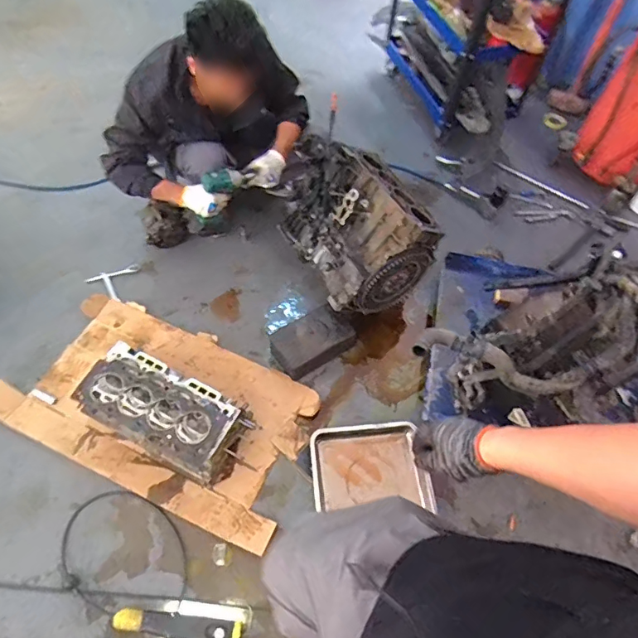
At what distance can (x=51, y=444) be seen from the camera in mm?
1476

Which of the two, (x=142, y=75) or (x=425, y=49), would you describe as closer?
(x=142, y=75)

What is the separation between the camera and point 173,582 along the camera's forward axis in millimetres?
1304

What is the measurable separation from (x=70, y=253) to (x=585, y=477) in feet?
6.23

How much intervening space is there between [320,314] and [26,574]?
1124mm

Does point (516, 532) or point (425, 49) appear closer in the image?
point (516, 532)

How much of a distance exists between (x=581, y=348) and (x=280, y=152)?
112.9cm

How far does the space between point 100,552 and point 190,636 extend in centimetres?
34.9

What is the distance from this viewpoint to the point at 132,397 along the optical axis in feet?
4.52

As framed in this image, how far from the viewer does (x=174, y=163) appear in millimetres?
1654

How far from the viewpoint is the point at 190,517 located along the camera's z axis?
4.552 feet

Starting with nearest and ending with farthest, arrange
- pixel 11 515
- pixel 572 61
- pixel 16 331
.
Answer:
pixel 11 515 < pixel 16 331 < pixel 572 61

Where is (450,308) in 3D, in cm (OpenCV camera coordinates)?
(51.6, -4.1, 187.5)

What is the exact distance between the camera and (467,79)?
2245 mm

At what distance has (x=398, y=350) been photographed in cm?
173.4

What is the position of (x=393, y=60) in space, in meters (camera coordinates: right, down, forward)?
(0.386, -1.327, 2.454)

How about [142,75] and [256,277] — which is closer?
[142,75]

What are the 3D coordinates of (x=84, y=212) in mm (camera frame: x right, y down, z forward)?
(-924, -419, 1878)

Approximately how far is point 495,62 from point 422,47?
1.644ft

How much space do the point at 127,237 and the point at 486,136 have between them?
5.715 ft

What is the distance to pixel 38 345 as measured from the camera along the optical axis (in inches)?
68.24

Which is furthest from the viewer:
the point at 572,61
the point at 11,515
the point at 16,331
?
the point at 572,61

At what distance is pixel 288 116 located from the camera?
165.5 centimetres
